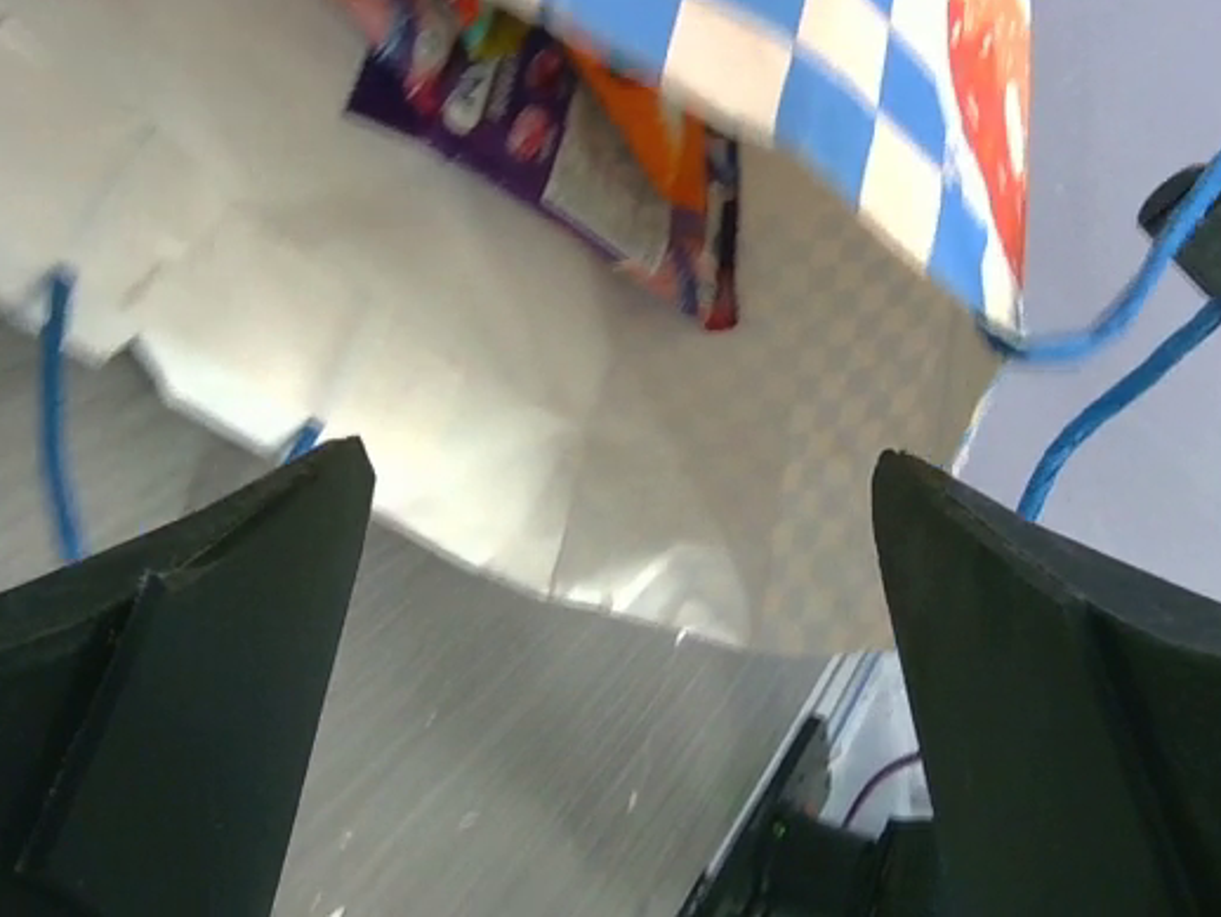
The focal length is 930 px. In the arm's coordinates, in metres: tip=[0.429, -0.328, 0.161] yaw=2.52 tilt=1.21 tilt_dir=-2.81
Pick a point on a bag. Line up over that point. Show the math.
Bag: at (119, 74)
Where the gripper would land: (133, 414)
Gap right in the image ≈ -0.007 m
Gap up in the image ≈ 0.081 m
Image right, in the arm's axes = (cos(yaw), sin(yaw)) = (cos(2.52), sin(2.52)) = (-0.813, 0.582)
Image up, in the arm's axes = (-sin(yaw), cos(yaw)) = (-0.582, -0.813)
Move = gap right × image right + gap up × image up = -0.007 × (-0.813, 0.582) + 0.081 × (-0.582, -0.813) = (-0.041, -0.070) m
Target = tip + move = (0.429, -0.328) + (-0.041, -0.070) = (0.388, -0.398) m
Length of the move = √((-0.041)² + (-0.070)²) = 0.081 m
Already lined up (within 0.02 m)? 0.081 ≥ 0.02, so no
